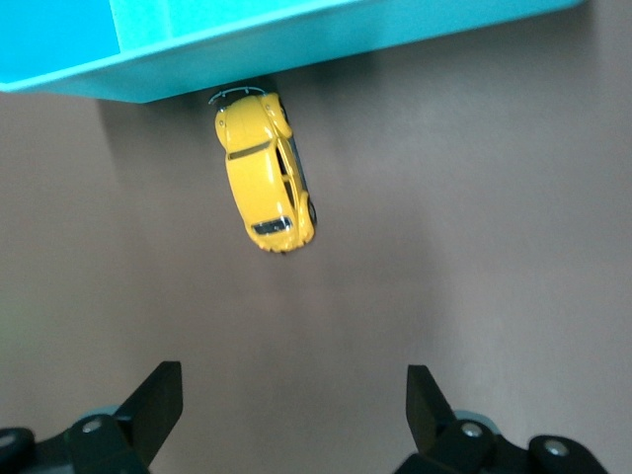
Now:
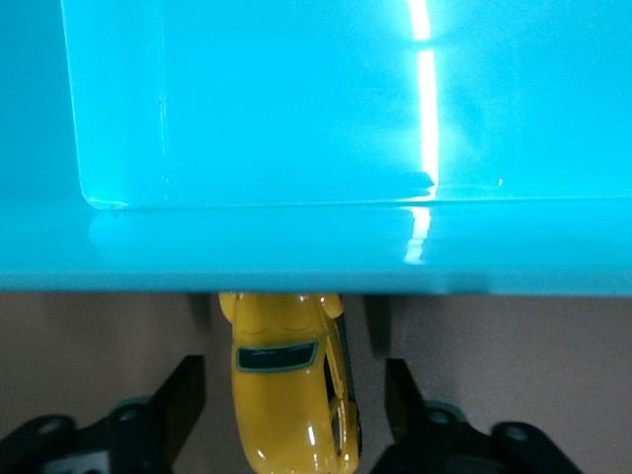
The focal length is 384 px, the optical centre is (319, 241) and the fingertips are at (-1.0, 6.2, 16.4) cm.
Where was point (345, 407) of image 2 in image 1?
[296, 185]
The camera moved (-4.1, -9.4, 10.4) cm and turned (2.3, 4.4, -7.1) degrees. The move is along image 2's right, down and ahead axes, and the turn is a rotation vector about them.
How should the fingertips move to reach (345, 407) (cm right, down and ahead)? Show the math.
In image 1: (296, 185)
Lens distortion: small
Corrected for the turn = (296, 185) rotated by (-2.3, -4.4, 7.1) degrees = (273, 196)
Shift in y = 196 − 407 = -211 px
Pixels from centre = 196 − 241 = -45 px
Depth = (focal length × move down − pixels from centre × move ahead) / shift = (384 × (-9.4) − (-45) × 10.4) / (-211) = (-3609.6 − (-468)) / (-211) = -3141.6 / (-211) = 14.9 cm
Right of the camera = (x − centre x) × depth / focal length = (345 − 319) × 14.9 / 384 = 1.0 cm
Down from the camera = (y − centre y) × depth / focal length = (407 − 241) × 14.9 / 384 = 6.4 cm
From the fingertips = (right, down, depth) − fingertips = (1.0, 6.4, 14.9) − (-1.0, 6.2, 16.4) = (2.0, 0.2, -1.5) cm
If I closed now, would that point be between the fingertips? maybe
